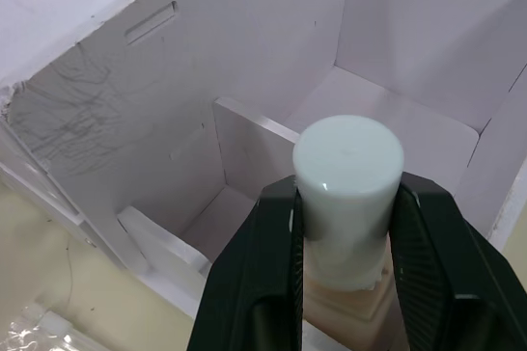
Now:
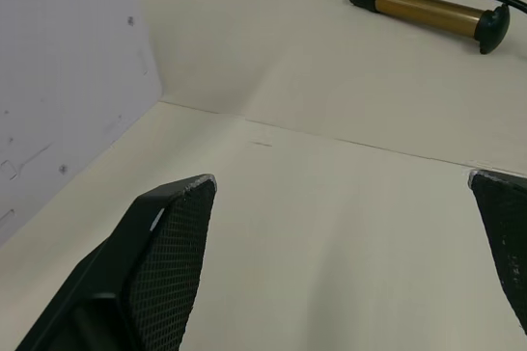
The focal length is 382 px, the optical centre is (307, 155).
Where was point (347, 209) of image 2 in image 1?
out of view
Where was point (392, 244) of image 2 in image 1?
out of view
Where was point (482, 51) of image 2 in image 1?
out of view
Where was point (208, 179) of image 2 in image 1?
on the gripper
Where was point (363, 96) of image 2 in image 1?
out of view
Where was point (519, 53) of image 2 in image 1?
out of view
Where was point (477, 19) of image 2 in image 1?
out of view
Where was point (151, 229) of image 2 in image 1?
on the gripper
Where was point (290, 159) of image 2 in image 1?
out of view
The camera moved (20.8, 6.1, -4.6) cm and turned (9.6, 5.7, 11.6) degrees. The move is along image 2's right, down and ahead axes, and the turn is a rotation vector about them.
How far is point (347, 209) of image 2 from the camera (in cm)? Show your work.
Match in image 1: out of view, so can't triangulate
Depth ≈ 22.5 cm
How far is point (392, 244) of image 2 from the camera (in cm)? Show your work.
Match in image 1: out of view, so can't triangulate
Depth ≈ 20.8 cm
